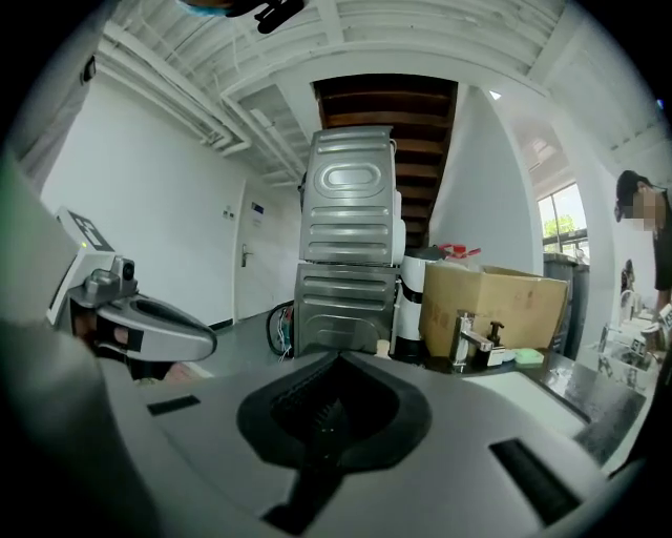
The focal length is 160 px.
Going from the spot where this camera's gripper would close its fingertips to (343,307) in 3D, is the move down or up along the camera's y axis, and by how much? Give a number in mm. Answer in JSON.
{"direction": "down", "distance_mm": 120}

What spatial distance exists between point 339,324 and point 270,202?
8.692 ft

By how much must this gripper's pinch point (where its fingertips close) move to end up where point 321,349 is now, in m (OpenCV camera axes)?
(-0.049, 0.208, 0.396)

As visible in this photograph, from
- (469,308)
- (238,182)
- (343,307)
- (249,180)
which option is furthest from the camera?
(249,180)

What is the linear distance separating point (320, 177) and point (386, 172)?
35.1 cm

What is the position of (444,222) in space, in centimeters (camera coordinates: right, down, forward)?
(126.1, -59.2, 163.6)

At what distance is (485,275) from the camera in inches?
15.57

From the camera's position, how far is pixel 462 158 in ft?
3.642

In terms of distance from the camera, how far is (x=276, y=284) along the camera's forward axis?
9.581 ft

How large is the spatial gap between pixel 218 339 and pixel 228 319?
45.5 cm

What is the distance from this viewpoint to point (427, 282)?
0.855 meters

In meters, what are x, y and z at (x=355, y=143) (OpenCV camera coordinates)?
(0.096, -0.726, 0.749)

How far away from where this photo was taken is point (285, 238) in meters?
3.110

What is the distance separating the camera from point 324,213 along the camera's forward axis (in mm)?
780

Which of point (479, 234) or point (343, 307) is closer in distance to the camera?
point (343, 307)

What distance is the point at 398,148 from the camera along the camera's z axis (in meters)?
1.320

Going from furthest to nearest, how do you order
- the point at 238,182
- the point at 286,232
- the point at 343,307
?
1. the point at 286,232
2. the point at 238,182
3. the point at 343,307

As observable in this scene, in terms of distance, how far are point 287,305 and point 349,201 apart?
120.9 centimetres

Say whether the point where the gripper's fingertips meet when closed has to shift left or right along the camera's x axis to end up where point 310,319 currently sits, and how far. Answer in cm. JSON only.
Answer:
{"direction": "left", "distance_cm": 13.9}

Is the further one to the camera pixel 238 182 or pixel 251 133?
pixel 238 182

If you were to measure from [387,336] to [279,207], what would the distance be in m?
2.985

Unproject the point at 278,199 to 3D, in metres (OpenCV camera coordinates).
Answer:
(-1.147, -1.405, 2.794)

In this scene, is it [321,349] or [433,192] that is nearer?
[321,349]

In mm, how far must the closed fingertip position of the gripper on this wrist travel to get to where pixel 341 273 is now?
660

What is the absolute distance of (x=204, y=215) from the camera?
56.40 inches

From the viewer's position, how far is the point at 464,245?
4.085ft

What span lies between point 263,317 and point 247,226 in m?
1.445
